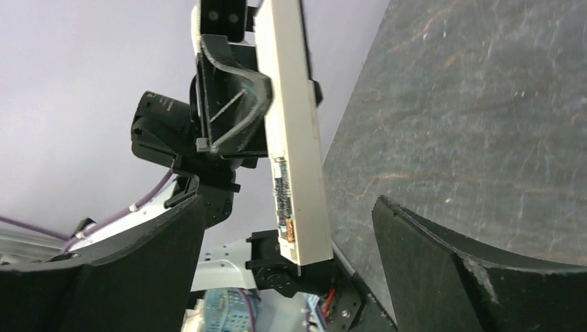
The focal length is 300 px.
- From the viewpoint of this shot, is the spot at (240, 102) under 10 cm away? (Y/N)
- N
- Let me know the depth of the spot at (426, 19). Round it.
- 49 cm
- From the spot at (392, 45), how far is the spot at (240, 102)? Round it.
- 47 cm
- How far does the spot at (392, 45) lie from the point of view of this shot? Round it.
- 57 cm
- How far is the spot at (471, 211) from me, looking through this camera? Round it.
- 31 cm
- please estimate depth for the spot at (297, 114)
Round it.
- 16 cm
